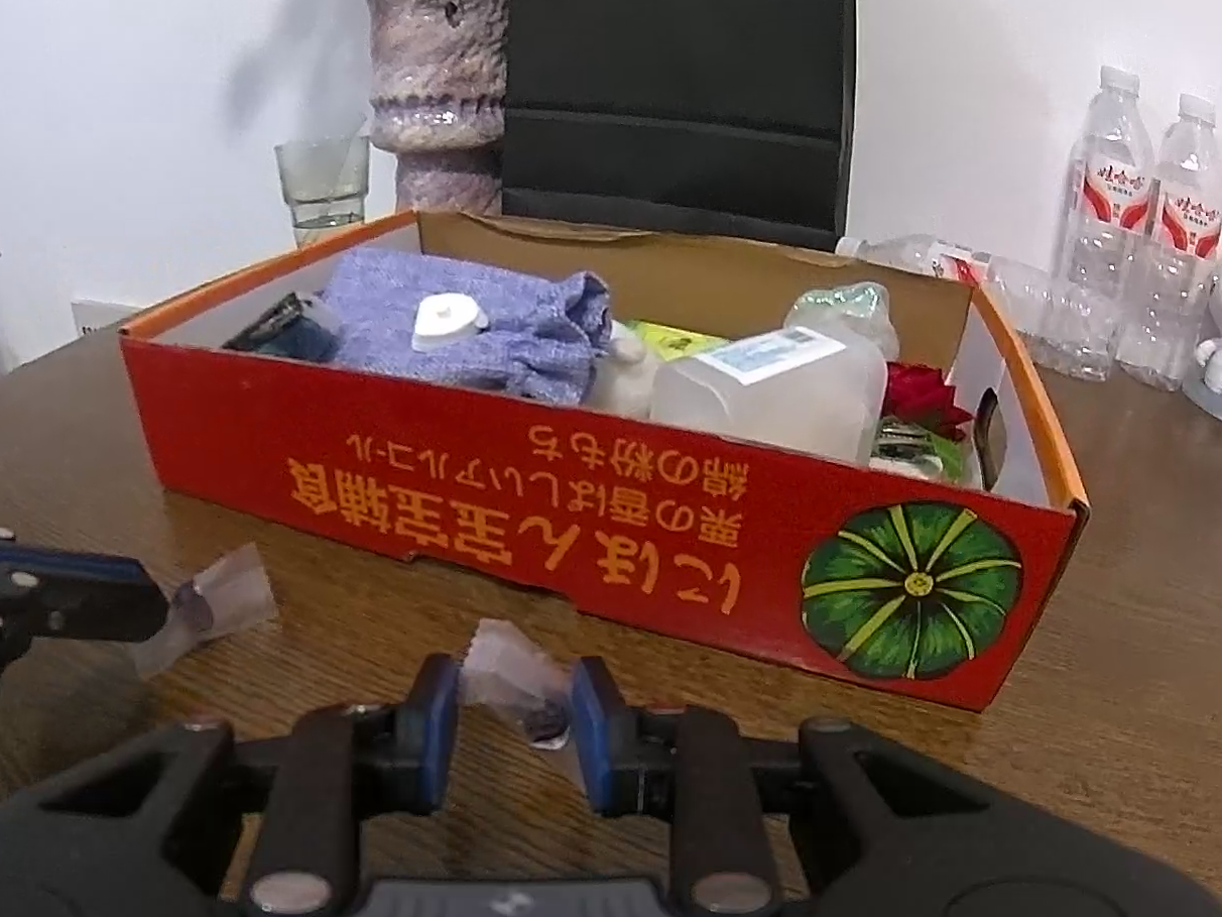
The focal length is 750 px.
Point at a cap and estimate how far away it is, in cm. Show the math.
Position in the image: (448, 316)
Edges: (413, 329), (479, 306)
Span in pixels = sqrt((479 - 413)**2 + (329 - 306)**2) = 70 px
True span ~ 2.7 cm
Distance from the camera = focal length * true span / span in pixels = 750 * 2.7 / 70 = 28.9 cm
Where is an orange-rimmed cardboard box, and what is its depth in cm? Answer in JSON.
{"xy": [862, 576], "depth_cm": 18.0}
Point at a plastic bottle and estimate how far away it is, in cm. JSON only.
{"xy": [1147, 339], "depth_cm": 41.0}
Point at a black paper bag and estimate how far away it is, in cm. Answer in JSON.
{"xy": [683, 25], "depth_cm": 43.5}
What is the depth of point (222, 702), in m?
0.200
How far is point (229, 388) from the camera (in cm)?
24.8
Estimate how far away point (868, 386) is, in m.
0.247
